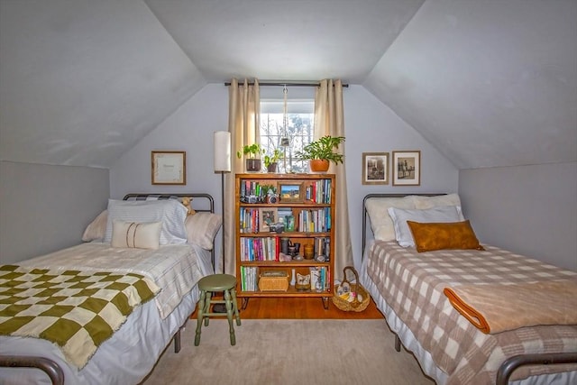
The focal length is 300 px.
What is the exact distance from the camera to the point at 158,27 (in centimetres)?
219

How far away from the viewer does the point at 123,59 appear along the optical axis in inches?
87.0

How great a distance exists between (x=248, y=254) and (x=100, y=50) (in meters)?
2.12

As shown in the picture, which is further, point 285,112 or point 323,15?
point 285,112

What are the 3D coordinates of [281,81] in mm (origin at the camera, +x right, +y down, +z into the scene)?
(-78, -1274, 3455)

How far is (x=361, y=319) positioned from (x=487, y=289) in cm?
138

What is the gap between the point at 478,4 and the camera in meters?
1.62

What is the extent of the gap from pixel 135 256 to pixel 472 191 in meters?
3.44

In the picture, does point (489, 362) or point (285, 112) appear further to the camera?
point (285, 112)

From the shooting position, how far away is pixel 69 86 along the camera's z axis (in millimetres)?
2053

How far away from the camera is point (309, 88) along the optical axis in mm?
3562

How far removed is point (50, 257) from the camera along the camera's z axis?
233 cm

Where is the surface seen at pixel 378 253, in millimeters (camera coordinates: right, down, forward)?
(862, 589, 2891)

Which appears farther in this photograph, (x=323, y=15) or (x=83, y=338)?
(x=323, y=15)

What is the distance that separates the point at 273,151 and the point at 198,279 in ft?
5.27

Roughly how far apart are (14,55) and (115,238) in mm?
1550

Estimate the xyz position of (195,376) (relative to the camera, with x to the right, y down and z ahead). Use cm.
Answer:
(-62, 122, 200)

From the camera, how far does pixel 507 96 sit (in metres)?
2.06

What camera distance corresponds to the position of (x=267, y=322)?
9.04 ft

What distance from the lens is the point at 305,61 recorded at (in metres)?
2.91

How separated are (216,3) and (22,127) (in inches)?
61.7

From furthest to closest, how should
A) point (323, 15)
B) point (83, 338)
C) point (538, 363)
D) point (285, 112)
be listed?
point (285, 112) → point (323, 15) → point (83, 338) → point (538, 363)

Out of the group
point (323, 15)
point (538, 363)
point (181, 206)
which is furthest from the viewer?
point (181, 206)
